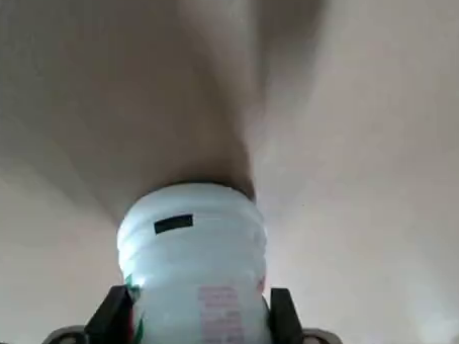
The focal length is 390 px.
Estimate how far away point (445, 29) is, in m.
0.110
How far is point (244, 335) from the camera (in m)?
0.119
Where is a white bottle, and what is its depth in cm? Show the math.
Location: (191, 239)
Edge pixels: (138, 298), (262, 298)
Size in pixels = 262 - 138 = 124 px
True size ~ 4.2 cm
Distance from the camera = focal length * true size / size in pixels = 390 * 4.2 / 124 = 13.2 cm
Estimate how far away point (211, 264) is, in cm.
13.2
